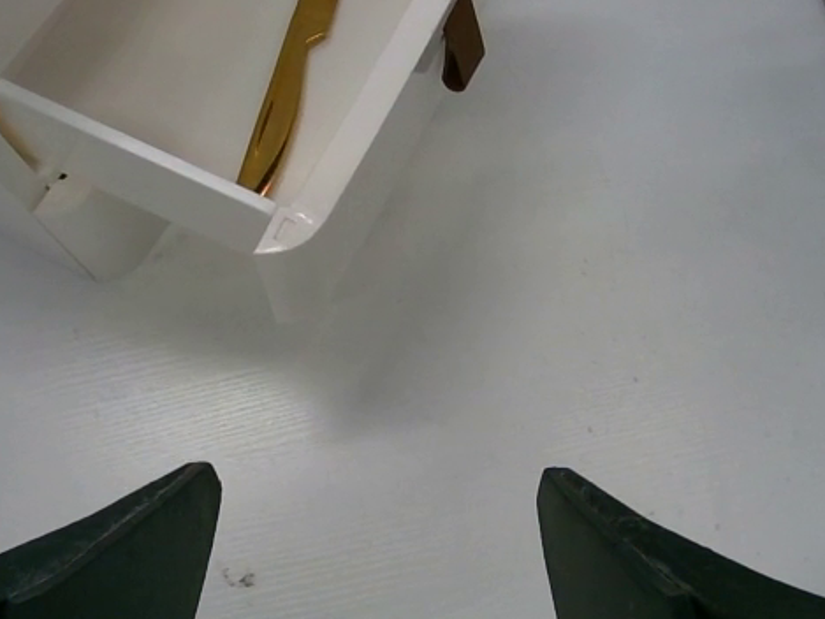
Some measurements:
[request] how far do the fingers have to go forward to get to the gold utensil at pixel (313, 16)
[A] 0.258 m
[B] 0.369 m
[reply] A
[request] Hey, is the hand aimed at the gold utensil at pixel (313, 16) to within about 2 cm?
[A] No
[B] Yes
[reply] A
